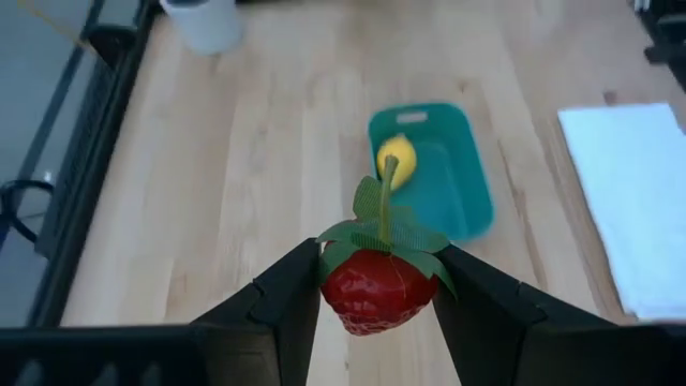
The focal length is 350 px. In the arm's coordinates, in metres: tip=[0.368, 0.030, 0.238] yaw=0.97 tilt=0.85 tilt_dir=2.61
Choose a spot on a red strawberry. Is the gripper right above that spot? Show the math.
Red strawberry: at (374, 290)
Going straight down, the gripper lands at: (377, 256)
Gap right in the image ≈ -0.001 m
Gap up in the image ≈ -0.016 m
Image right, in the arm's axes = (cos(yaw), sin(yaw)) = (cos(0.97), sin(0.97)) = (0.565, 0.825)
Image up, in the arm's axes = (-sin(yaw), cos(yaw)) = (-0.825, 0.565)
Move = gap right · image right + gap up · image up = -0.001 · (0.565, 0.825) + (-0.016) · (-0.825, 0.565) = (0.013, -0.010) m
Target = tip + move = (0.368, 0.030) + (0.013, -0.010) = (0.381, 0.020) m
Distance to move = √(0.013² + (-0.010)²) = 0.016 m
Lined up (within 0.02 m)? 0.016 < 0.02, so yes
